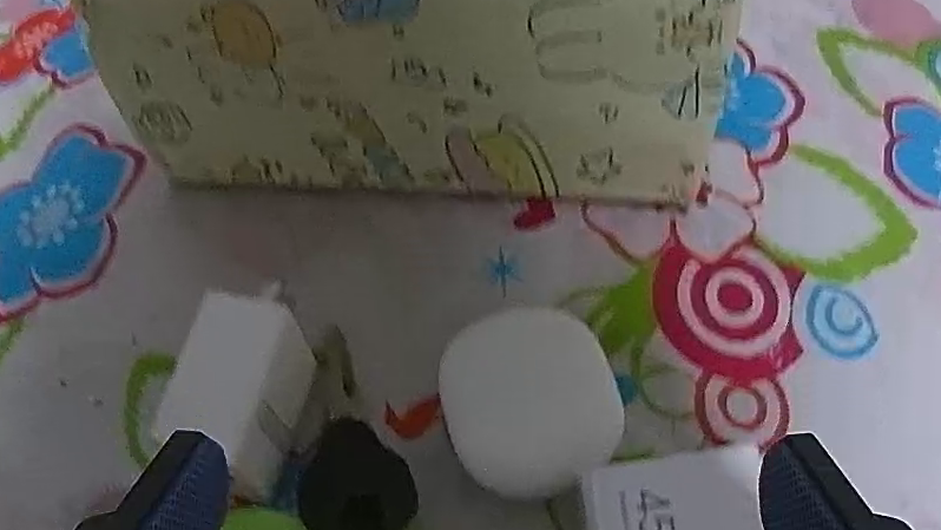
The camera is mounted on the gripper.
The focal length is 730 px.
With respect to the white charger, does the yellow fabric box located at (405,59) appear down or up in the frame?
up
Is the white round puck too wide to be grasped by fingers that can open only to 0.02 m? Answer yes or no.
Yes
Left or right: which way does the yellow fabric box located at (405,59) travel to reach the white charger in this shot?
left
